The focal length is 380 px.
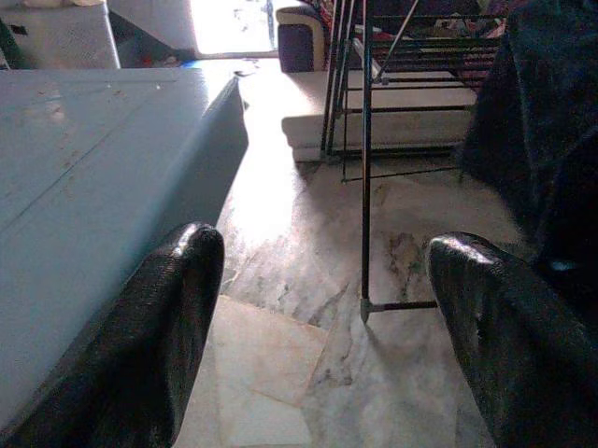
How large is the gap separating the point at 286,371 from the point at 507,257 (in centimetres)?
79.9

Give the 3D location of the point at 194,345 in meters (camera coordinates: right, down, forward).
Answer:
(-0.023, 0.026, 0.080)

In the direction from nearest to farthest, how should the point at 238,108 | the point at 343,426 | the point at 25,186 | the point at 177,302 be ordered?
1. the point at 177,302
2. the point at 25,186
3. the point at 238,108
4. the point at 343,426

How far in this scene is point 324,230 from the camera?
1.178 meters

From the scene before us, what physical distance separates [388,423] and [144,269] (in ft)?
2.566

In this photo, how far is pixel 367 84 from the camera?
2.473 ft

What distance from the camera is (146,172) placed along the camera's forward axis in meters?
0.144

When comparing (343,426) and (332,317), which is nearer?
(343,426)

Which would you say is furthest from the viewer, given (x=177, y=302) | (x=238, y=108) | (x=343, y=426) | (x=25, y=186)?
(x=343, y=426)

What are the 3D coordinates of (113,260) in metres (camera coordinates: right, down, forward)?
(-0.053, 0.010, 0.105)

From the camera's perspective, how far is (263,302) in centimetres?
95.3

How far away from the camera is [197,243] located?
88mm

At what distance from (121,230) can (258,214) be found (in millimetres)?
1124

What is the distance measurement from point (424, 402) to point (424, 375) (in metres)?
0.059

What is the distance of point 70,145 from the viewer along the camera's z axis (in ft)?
0.556

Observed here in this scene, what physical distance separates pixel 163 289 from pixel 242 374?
80.7 cm

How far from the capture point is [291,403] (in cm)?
75.7

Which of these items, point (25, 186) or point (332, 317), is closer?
point (25, 186)

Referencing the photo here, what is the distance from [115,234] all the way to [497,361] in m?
0.105

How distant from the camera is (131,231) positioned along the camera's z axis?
11.6cm

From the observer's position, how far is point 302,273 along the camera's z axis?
1031mm

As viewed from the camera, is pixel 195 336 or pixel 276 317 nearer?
pixel 195 336

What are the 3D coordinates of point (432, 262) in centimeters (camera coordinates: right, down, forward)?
(3.5, 1.1, 10.4)
